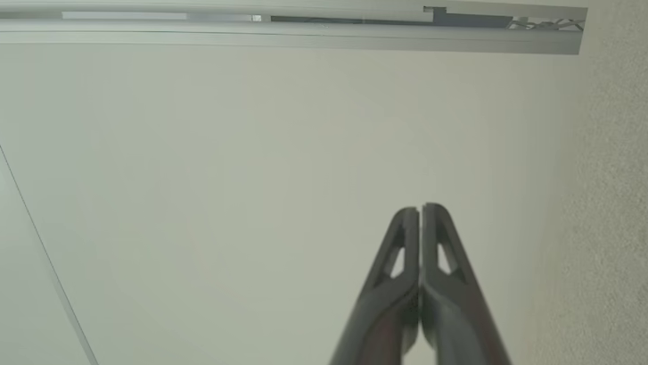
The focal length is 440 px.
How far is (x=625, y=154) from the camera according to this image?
0.26 meters

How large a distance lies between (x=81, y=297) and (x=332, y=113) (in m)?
0.71

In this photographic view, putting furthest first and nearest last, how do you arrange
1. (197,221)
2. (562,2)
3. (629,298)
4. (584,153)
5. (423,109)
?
1. (197,221)
2. (423,109)
3. (562,2)
4. (584,153)
5. (629,298)

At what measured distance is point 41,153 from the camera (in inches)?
35.44

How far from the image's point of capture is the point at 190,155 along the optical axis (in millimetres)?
846

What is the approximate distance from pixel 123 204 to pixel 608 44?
86.9 cm

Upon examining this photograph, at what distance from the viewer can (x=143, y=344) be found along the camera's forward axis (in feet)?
3.50

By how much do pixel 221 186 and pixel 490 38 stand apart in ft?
1.78

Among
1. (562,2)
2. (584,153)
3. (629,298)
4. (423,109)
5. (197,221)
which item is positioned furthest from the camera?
(197,221)

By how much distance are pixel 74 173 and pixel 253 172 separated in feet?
1.09

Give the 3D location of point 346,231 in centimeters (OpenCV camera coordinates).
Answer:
(4.3, 9.3, 86.0)

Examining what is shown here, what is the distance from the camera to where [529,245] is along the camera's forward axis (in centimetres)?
77.9

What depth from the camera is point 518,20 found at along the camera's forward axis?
0.62 meters

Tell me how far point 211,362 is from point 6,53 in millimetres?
711

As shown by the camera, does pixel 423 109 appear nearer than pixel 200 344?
Yes

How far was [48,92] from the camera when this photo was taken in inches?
32.81

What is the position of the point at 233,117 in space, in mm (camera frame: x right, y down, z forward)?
(-151, -113, 801)

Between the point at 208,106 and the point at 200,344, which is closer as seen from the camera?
the point at 208,106

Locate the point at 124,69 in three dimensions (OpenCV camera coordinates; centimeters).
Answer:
(-32.3, -18.8, 79.9)

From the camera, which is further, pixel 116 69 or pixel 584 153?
pixel 116 69

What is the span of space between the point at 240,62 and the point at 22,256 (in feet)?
1.97

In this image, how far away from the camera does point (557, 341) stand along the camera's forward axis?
377 millimetres

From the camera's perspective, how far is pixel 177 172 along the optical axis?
0.87 meters
